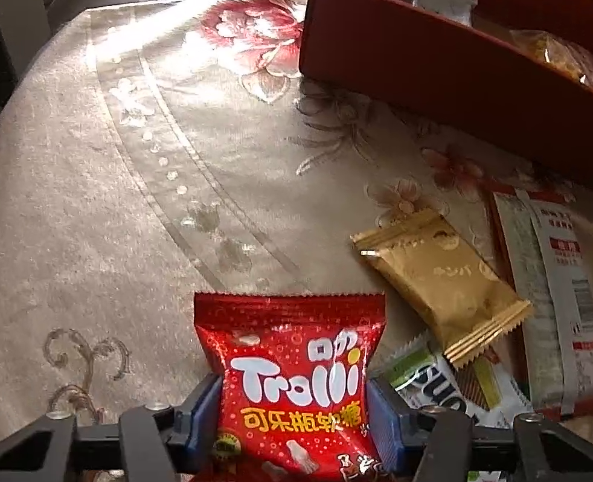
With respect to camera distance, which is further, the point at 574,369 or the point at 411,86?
the point at 411,86

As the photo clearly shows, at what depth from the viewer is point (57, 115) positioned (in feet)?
0.72

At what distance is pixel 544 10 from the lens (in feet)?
1.01

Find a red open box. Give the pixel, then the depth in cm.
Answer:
(473, 62), 21.2 cm

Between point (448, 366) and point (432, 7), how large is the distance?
0.26 metres

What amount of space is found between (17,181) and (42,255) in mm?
50

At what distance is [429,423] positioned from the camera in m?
0.10

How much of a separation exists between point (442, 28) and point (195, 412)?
20.5 cm

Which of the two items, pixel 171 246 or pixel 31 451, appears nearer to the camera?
pixel 31 451

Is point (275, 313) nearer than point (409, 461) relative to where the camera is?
No

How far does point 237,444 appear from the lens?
123 millimetres

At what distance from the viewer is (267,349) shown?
14.3 cm

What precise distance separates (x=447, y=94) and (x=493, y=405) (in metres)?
0.17

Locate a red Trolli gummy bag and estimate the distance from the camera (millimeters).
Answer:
[292, 346], 145 millimeters

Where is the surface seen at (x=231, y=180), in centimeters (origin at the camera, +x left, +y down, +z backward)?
(3.1, -2.9, -21.4)

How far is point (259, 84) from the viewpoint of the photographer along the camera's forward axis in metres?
0.25

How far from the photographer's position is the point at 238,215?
8.07 inches

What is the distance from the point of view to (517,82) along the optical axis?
21.2cm

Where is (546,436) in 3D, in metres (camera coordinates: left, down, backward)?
(-0.054, 0.041, -0.079)
